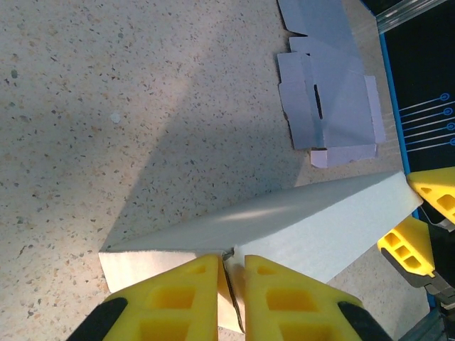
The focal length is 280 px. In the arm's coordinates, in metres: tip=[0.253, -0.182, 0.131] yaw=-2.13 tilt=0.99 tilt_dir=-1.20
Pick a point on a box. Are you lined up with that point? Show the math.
Box: pixel (320, 228)
Spot straight below the gripper: (153, 262)
Offset right in the image ≈ 0.058 m
Offset up in the image ≈ 0.016 m
Image right, in the arm's axes = (cos(yaw), sin(yaw)) = (cos(-2.13), sin(-2.13)) = (-0.531, -0.848)
Image up, in the arm's axes = (-sin(yaw), cos(yaw)) = (0.848, -0.531)
Move = offset right * image right + offset up * image up = 0.058 * (-0.531, -0.848) + 0.016 * (0.848, -0.531) = (-0.017, -0.058) m
New position = tip + move = (0.253, -0.182) + (-0.017, -0.058) = (0.236, -0.240) m
Distance to move = sqrt((-0.017)^2 + (-0.058)^2) = 0.060 m
Lined up (within 0.02 m)? 0.060 >= 0.02, so no
